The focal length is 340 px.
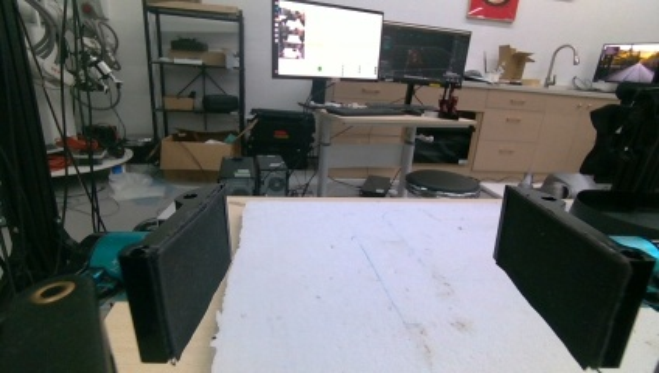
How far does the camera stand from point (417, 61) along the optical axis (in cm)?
193.9

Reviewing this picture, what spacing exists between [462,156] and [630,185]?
251.6cm

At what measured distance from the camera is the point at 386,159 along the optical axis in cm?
215.2

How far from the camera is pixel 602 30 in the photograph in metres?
3.255

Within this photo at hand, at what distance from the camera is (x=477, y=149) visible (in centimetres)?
289.8

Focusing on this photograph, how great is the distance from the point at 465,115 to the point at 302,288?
9.454ft

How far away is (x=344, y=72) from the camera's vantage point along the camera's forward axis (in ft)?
5.866

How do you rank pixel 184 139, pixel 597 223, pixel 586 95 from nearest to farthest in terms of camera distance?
pixel 597 223 → pixel 184 139 → pixel 586 95

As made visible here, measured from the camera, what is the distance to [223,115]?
2.982m

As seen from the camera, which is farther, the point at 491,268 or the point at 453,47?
the point at 453,47

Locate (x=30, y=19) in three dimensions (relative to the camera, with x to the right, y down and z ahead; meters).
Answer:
(-1.780, -0.994, 1.997)

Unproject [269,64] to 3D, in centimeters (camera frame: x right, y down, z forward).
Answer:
(-53.0, -107.5, 296.7)

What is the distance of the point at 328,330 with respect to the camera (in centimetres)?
24.7

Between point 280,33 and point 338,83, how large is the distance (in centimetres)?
99.8

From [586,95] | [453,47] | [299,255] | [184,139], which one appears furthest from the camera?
[586,95]

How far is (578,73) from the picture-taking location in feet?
11.001

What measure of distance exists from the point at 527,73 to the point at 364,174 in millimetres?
2017

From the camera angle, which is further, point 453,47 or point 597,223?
point 453,47

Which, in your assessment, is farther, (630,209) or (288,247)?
(630,209)

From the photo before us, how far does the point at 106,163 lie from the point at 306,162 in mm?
1457

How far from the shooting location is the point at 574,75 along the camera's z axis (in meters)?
3.348

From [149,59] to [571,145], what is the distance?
3602 mm

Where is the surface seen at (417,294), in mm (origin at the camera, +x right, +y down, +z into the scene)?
(77, 95, 295)
